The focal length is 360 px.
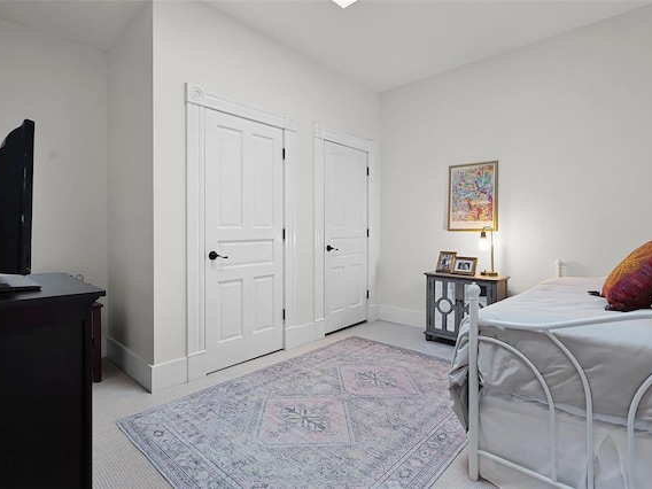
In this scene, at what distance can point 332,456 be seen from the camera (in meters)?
1.78

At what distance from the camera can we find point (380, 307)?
4.49m

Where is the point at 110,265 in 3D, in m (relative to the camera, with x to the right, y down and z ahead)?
(-1.91, 0.19, 3.26)

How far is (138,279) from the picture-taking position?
9.14 feet

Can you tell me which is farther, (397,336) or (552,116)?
(397,336)

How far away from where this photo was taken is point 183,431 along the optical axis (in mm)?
2024

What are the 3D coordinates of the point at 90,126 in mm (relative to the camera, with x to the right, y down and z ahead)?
(-2073, -1037, 3227)

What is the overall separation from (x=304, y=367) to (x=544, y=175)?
2752mm

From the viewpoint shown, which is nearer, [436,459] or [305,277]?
[436,459]

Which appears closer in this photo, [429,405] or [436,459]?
[436,459]

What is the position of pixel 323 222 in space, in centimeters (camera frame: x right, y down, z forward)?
(-3, -24, 377)

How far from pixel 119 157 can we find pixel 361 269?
2.67 metres

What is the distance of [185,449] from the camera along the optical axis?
1858mm

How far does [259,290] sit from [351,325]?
144 centimetres

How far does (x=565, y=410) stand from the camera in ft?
4.39

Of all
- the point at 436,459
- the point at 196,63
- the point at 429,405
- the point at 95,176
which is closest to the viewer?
the point at 436,459

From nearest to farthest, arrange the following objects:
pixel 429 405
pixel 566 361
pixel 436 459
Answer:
pixel 566 361
pixel 436 459
pixel 429 405

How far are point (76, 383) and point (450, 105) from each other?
3953 millimetres

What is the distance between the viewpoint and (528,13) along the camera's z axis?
285 centimetres

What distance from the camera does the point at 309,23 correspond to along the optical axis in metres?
3.03

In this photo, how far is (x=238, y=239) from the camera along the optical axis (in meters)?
3.02

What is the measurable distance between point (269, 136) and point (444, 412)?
2.57m

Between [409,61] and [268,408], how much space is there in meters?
3.44
